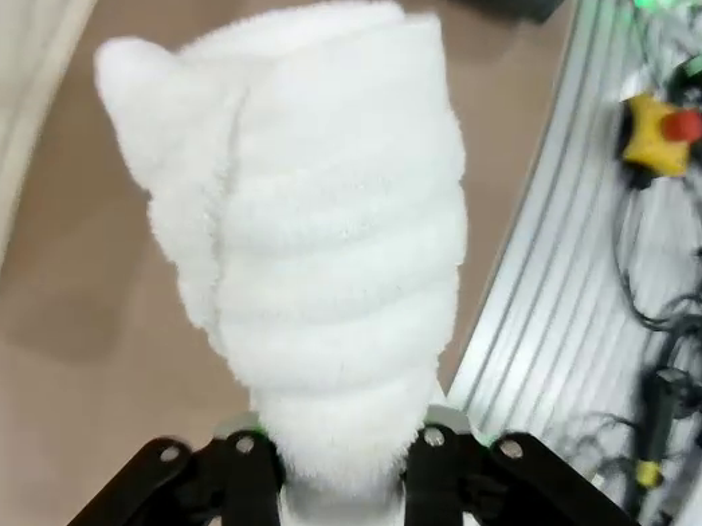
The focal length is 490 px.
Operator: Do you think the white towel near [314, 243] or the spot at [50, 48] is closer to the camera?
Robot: Should be the white towel near [314, 243].
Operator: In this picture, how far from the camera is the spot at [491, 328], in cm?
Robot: The spot at [491, 328] sits about 50.2 centimetres away.
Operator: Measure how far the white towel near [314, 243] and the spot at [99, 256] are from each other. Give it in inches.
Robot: I get 9.6 inches.
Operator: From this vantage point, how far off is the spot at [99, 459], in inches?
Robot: 11.3 inches from the camera.
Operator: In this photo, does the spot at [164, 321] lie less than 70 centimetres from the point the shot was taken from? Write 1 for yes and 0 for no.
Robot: 1
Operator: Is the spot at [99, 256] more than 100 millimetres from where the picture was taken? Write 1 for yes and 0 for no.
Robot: 1
